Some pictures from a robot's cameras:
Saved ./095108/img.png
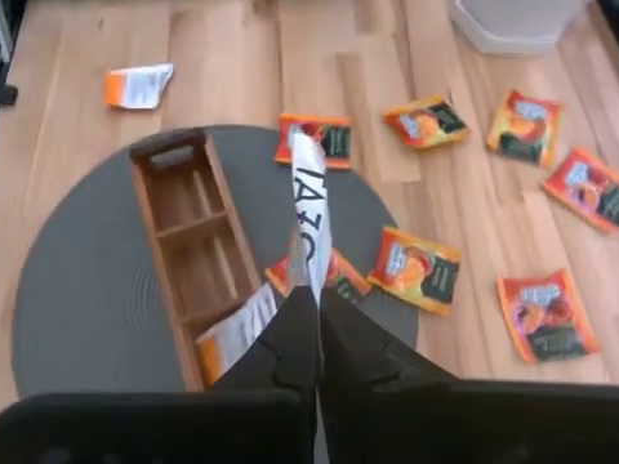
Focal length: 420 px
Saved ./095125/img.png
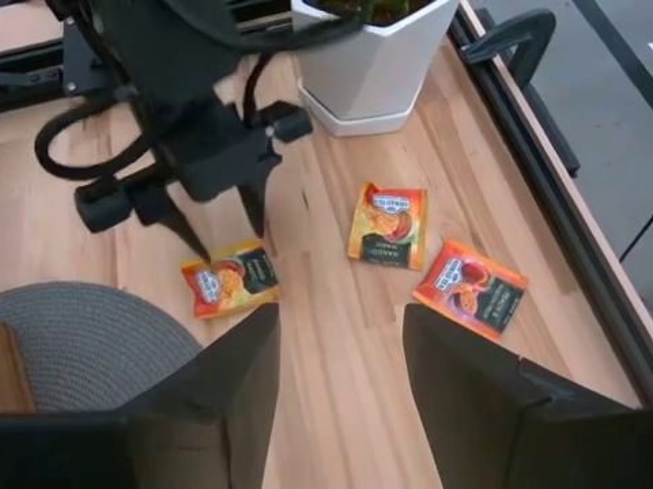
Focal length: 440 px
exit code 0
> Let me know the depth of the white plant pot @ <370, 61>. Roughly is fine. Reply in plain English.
The estimated depth of the white plant pot @ <370, 61> from the camera is 35 cm.
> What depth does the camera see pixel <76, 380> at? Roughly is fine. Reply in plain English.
The picture puts pixel <76, 380> at a depth of 35 cm.
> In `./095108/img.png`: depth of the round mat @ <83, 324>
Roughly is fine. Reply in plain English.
The picture puts the round mat @ <83, 324> at a depth of 36 cm.
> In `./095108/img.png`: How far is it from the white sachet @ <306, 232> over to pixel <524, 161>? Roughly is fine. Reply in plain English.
The distance from the white sachet @ <306, 232> to pixel <524, 161> is 41 cm.
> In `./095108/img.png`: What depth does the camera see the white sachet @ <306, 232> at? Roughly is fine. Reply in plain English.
Looking through the camera, the white sachet @ <306, 232> is about 11 cm away.
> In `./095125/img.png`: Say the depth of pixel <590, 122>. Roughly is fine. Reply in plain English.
The distance between the lens and pixel <590, 122> is 145 cm.
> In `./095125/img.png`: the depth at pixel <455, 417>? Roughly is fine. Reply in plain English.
Pixel <455, 417> appears at a camera distance of 8 cm.
